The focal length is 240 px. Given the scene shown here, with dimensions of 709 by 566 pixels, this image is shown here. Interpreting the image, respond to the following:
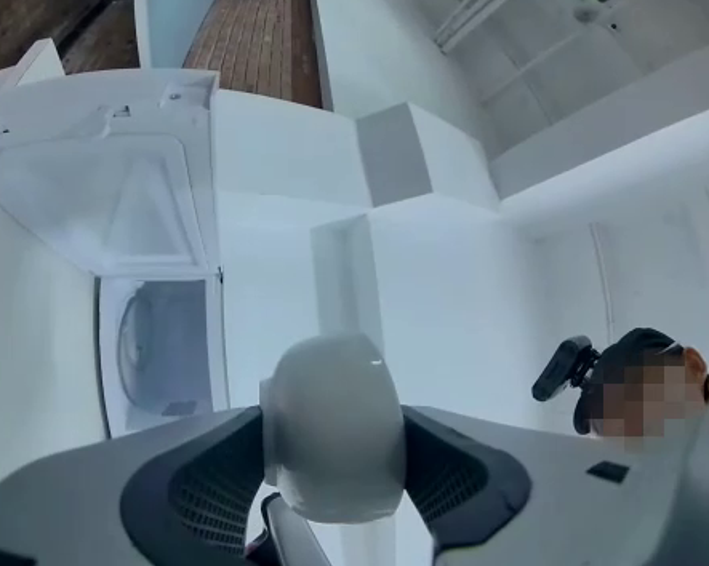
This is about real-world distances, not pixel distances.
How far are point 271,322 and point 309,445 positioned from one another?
67.6 centimetres

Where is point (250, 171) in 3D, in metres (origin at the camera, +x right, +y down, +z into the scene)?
(-0.270, -0.296, 0.568)

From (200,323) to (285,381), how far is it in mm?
623

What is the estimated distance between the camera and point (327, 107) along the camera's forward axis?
34.13 inches

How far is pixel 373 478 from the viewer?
0.083m

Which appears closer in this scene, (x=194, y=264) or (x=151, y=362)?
(x=194, y=264)

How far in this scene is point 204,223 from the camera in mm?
238

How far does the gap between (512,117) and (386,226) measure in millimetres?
1775

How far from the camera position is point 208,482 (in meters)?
0.057

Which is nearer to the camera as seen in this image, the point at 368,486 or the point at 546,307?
the point at 368,486

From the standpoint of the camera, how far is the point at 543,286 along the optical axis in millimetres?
1497

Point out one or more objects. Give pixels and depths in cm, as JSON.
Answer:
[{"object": "bowl", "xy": [332, 427], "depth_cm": 8.5}]

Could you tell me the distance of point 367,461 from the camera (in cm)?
8.3

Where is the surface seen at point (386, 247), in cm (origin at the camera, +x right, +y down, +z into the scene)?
(10.7, -11.9, 79.5)

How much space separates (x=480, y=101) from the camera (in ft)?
5.642

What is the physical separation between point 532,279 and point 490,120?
1372mm

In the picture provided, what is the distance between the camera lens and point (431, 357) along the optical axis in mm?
807

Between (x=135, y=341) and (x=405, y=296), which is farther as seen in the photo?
(x=405, y=296)
